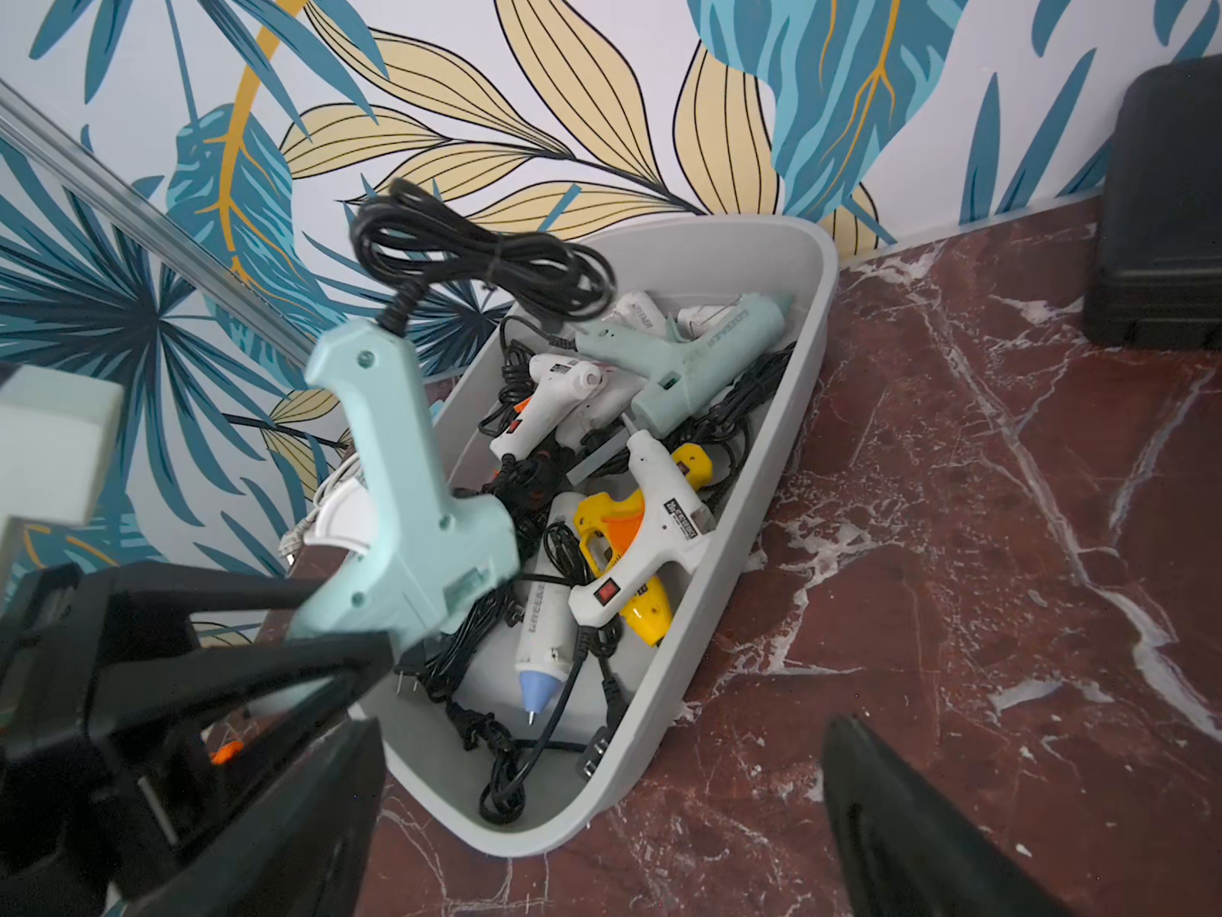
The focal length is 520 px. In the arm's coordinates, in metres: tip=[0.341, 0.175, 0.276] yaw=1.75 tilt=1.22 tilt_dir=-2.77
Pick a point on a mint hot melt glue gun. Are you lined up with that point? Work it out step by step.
Mint hot melt glue gun: pixel (408, 587)
Going straight down, the gripper lands at: (836, 865)
Offset right in the picture: about -0.098 m
Offset up in the picture: about 0.065 m
Picture right, in the arm's axes = (cos(yaw), sin(yaw)) = (cos(1.75), sin(1.75)) = (-0.178, 0.984)
Picture up, in the arm's axes = (-sin(yaw), cos(yaw)) = (-0.984, -0.178)
Move = offset right * picture right + offset up * picture up = -0.098 * (-0.178, 0.984) + 0.065 * (-0.984, -0.178) = (-0.047, -0.108) m
Goal = tip + move = (0.341, 0.175) + (-0.047, -0.108) = (0.294, 0.067) m
Length of the move = sqrt((-0.047)^2 + (-0.108)^2) = 0.118 m
Lined up (within 0.02 m)? 0.118 >= 0.02, so no
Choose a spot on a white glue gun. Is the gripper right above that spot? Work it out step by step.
White glue gun: pixel (674, 536)
Going straight down, the gripper lands at: (836, 865)
Offset right in the picture: about -0.046 m
Offset up in the picture: about 0.159 m
Picture right, in the arm's axes = (cos(yaw), sin(yaw)) = (cos(1.75), sin(1.75)) = (-0.178, 0.984)
Picture up, in the arm's axes = (-sin(yaw), cos(yaw)) = (-0.984, -0.178)
Move = offset right * picture right + offset up * picture up = -0.046 * (-0.178, 0.984) + 0.159 * (-0.984, -0.178) = (-0.148, -0.074) m
Goal = tip + move = (0.341, 0.175) + (-0.148, -0.074) = (0.193, 0.101) m
Length of the move = sqrt((-0.148)^2 + (-0.074)^2) = 0.165 m
Lined up (within 0.02 m)? 0.165 >= 0.02, so no
